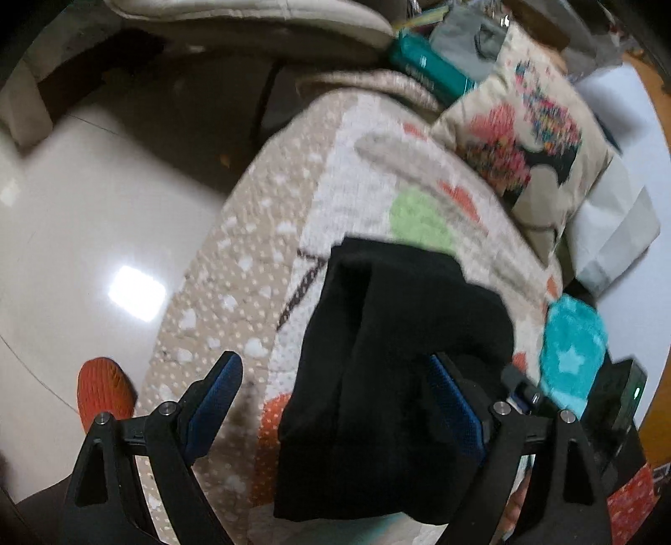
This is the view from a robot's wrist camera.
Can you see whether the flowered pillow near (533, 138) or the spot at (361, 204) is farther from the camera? The flowered pillow near (533, 138), I'd say.
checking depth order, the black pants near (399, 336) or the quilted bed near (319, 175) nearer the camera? The black pants, by the look of it.
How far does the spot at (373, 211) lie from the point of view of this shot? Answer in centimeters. The depth is 22.2 cm.
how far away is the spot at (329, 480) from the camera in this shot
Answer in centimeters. Looks like 11.2 cm.
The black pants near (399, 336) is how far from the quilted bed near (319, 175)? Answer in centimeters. Just about 15.8 cm.
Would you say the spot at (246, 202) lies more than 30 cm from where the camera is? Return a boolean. false
